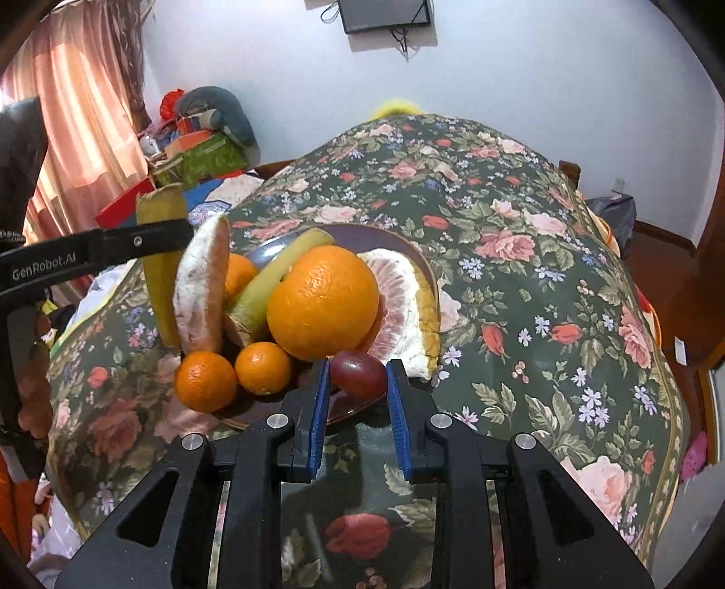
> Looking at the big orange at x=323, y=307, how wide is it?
5.1 centimeters, roughly.
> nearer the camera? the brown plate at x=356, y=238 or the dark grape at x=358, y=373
The dark grape, it seems.
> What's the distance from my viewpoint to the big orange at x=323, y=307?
Around 13.1 centimeters.
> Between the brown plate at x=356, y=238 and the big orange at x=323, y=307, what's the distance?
~12.3 centimeters
